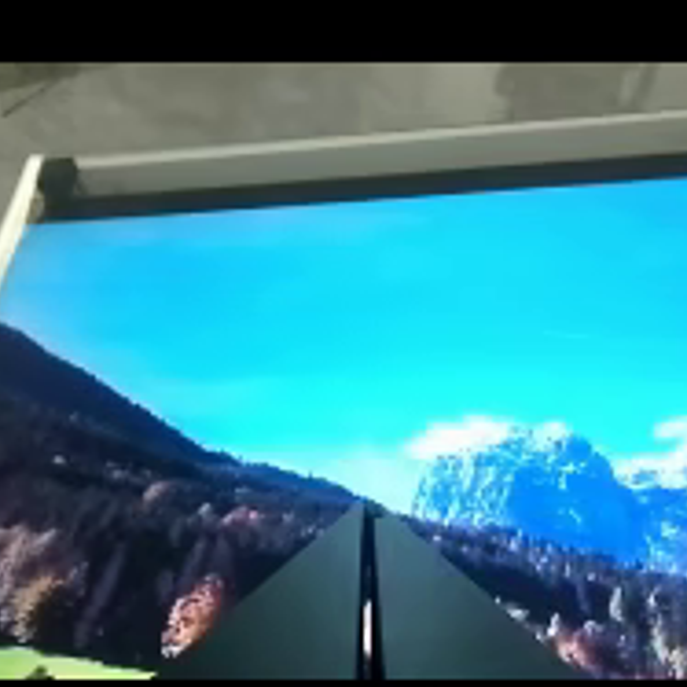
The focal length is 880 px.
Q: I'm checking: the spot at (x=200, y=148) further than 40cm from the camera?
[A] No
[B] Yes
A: B
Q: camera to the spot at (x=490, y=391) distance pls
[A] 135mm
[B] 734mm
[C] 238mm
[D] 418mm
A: B
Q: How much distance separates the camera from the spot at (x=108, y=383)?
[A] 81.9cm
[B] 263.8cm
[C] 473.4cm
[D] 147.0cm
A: A
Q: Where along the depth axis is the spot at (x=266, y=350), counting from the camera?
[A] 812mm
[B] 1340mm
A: A
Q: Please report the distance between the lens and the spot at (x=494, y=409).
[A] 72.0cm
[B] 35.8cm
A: A
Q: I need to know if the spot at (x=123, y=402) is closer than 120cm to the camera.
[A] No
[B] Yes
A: B
